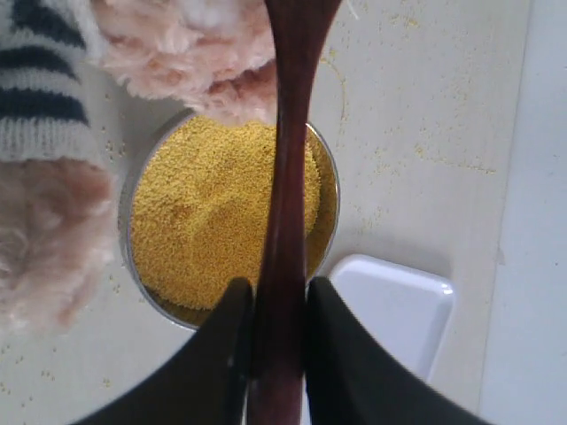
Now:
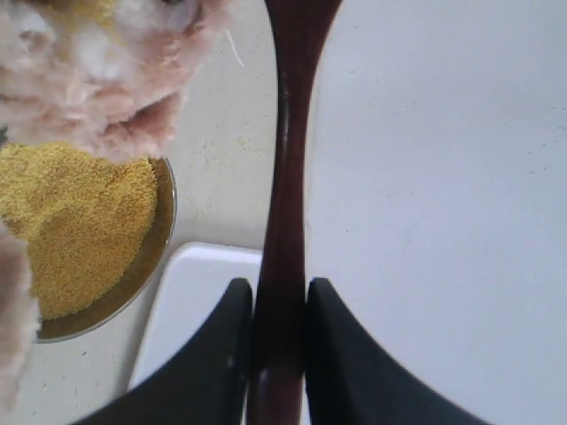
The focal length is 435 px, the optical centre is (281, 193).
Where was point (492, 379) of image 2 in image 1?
out of view
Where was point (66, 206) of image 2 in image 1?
[232, 198]
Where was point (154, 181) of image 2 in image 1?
[318, 179]
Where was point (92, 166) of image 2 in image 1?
[258, 160]
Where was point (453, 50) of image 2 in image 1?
out of view
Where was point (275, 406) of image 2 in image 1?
moved
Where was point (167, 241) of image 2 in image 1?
[328, 244]
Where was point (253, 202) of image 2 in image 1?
[430, 218]
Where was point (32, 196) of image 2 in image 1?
[202, 184]
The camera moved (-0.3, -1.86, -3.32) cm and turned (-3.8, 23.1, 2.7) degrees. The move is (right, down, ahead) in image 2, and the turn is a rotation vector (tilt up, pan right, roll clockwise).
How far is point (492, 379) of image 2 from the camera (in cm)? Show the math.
Same point in image 1: out of view, so can't triangulate
Depth ≈ 52.0 cm
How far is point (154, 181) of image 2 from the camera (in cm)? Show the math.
Same point in image 1: (318, 179)
Lens distortion: small
Corrected for the turn = (318, 179) rotated by (3.8, -23.1, -2.7) degrees = (136, 151)
Shift in y = 151 - 181 = -30 px
Pixels from centre = 151 - 193 = -42 px
Depth = (focal length · move down - pixels from centre · move ahead) / shift = (435 · (-1.86) - (-42) · (-3.32)) / (-30) = (-809.1 - 139.44) / (-30) = -948.54 / (-30) = 31.6 cm
